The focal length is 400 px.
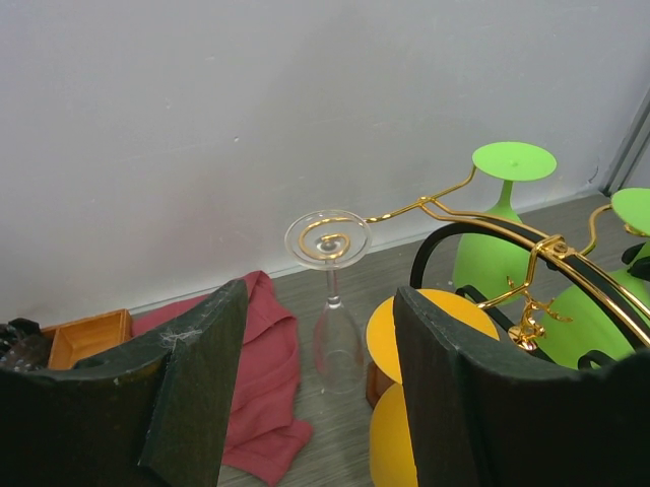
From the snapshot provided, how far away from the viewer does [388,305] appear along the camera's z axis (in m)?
0.25

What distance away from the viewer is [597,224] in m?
0.70

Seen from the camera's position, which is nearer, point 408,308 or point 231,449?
point 408,308

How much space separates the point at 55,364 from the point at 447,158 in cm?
62.3

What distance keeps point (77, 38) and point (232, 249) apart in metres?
0.33

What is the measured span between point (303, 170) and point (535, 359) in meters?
0.51

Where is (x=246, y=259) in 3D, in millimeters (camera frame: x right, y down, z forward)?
(-126, 22, 636)

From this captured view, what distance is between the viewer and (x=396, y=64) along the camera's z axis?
51.0 centimetres

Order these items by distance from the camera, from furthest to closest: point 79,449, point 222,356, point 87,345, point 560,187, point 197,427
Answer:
1. point 560,187
2. point 87,345
3. point 222,356
4. point 197,427
5. point 79,449

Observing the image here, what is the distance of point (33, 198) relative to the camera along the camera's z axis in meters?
0.47

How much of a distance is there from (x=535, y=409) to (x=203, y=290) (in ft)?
2.08

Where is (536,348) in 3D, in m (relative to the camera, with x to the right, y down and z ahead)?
(0.160, 0.078, 0.299)

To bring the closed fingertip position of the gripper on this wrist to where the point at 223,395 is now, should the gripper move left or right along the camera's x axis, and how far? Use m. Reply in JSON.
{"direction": "left", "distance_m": 0.028}

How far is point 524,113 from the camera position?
623mm

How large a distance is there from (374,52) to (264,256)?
0.34 m

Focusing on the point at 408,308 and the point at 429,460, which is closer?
the point at 429,460

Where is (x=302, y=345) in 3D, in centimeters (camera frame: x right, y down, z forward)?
(-3.2, 13.7, 54.5)

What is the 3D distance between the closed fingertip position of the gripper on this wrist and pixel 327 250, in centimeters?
16.7

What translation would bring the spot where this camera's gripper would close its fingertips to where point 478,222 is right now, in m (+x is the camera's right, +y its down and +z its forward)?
(0.117, -0.034, 0.149)

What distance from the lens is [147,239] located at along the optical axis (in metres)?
0.56

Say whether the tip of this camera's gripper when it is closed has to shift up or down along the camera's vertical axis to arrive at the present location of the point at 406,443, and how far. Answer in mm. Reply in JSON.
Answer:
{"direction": "down", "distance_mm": 118}

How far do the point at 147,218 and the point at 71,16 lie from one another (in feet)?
0.80

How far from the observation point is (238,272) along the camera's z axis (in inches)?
25.54

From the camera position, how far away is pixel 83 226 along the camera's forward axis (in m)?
0.52

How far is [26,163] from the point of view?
1.469 feet

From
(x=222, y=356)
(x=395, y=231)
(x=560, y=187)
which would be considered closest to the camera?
(x=222, y=356)
